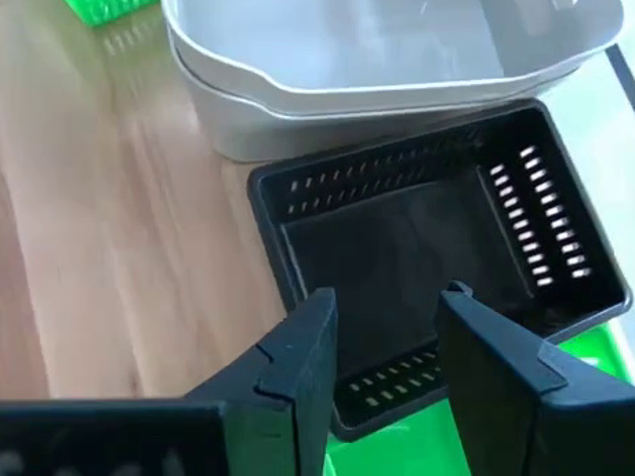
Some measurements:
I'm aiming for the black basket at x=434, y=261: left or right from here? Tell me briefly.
That's right.
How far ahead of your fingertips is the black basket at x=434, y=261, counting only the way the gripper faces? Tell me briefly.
That'd be 7.4 in.
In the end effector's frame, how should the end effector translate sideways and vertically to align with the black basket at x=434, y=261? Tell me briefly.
The gripper should go 2.0 in right and 2.9 in down.
